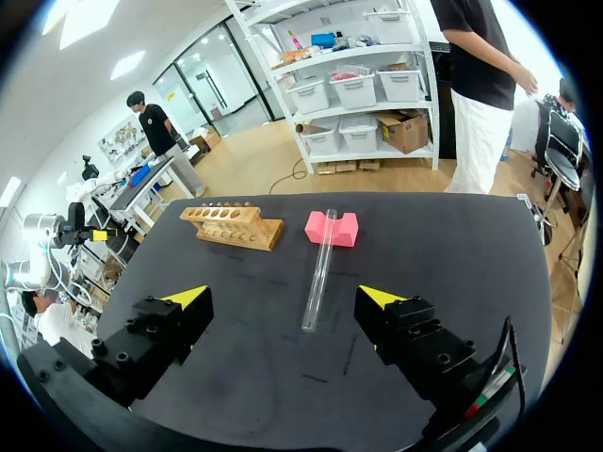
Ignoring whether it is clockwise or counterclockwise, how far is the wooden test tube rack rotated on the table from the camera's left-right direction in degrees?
13

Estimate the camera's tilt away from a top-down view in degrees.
44

